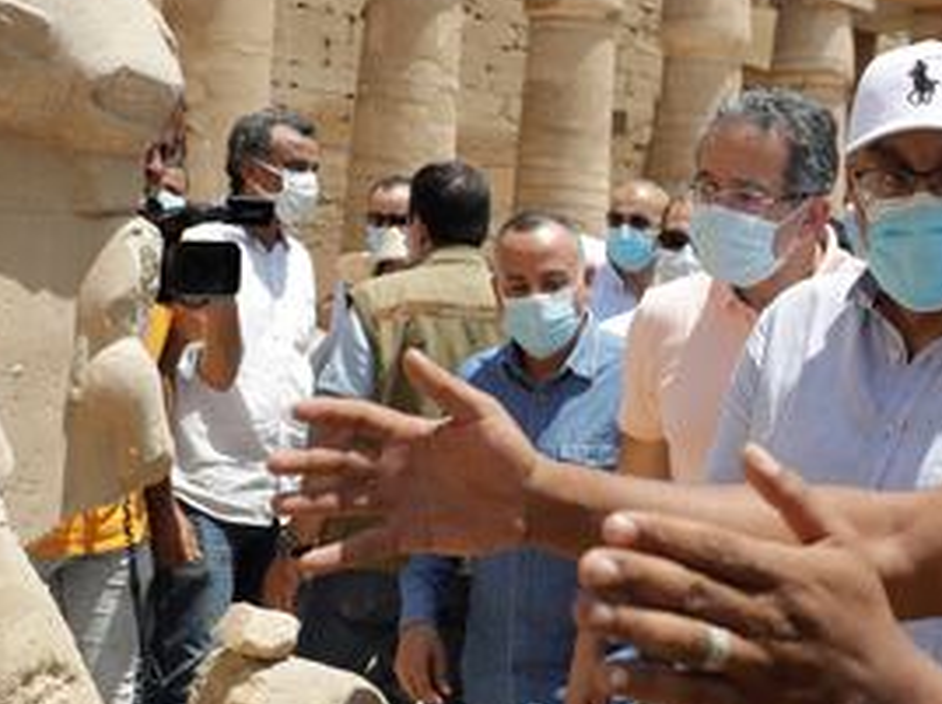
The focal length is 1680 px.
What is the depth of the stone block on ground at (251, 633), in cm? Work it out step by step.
Edge pixels: (215, 629), (297, 642)
True size ≈ 15.8 cm
Apparent size = sqrt((297 - 215)^2 + (642 - 629)^2) = 83 px
Depth = focal length * true size / apparent size = 1680 * 15.8 / 83 = 319.8 cm
